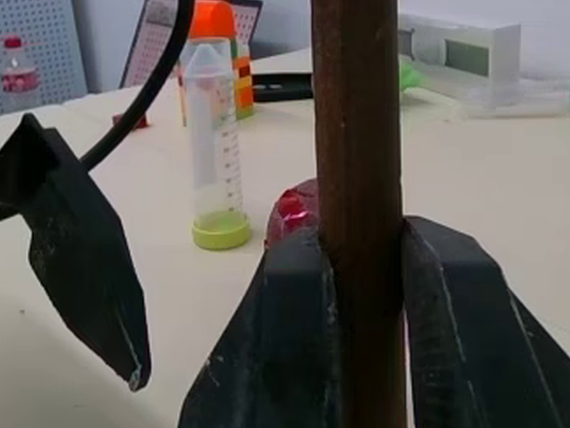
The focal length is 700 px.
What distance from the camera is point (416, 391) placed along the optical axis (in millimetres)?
77

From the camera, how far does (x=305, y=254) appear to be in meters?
0.08

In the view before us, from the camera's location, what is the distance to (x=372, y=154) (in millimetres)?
90

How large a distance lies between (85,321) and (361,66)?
9.0cm

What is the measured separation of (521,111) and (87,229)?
54.2 cm

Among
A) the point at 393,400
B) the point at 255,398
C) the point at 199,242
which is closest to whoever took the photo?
the point at 255,398

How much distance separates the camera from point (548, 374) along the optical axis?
66 millimetres

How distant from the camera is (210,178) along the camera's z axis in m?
0.41

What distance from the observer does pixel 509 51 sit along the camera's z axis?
2.088ft

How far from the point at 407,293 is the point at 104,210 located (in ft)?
0.29

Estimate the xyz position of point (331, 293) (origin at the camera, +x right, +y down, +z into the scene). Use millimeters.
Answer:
(5, 9, 76)

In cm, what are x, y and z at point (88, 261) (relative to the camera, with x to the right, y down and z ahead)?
(-4.1, 1.0, 14.6)

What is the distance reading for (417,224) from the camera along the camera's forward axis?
0.301 feet

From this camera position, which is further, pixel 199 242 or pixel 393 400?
pixel 199 242

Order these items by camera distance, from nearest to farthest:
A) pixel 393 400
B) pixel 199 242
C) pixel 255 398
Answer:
pixel 255 398
pixel 393 400
pixel 199 242

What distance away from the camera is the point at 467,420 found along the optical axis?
63 millimetres

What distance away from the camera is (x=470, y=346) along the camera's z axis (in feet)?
0.22

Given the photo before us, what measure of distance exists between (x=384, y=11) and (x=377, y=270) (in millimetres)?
34

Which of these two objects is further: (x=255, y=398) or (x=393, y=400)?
(x=393, y=400)

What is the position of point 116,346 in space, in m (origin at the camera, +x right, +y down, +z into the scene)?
(-0.033, 0.026, 0.138)

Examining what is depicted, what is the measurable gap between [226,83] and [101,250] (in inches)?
10.76

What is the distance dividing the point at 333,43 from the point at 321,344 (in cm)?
3.9
